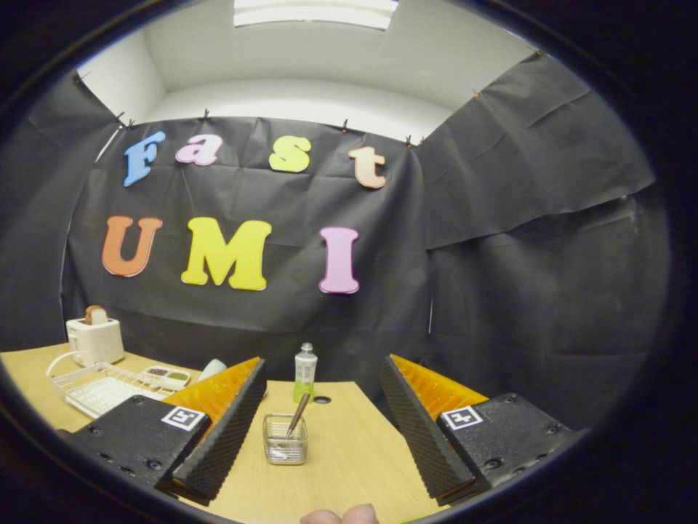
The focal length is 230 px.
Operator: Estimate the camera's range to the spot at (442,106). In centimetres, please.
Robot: 122.1 cm
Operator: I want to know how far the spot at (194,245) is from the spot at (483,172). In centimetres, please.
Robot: 116.3 cm
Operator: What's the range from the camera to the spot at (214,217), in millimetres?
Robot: 819 mm
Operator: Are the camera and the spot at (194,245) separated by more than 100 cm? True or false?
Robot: False
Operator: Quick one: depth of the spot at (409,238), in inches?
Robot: 41.7 in
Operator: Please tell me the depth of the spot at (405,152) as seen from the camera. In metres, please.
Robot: 1.153 m
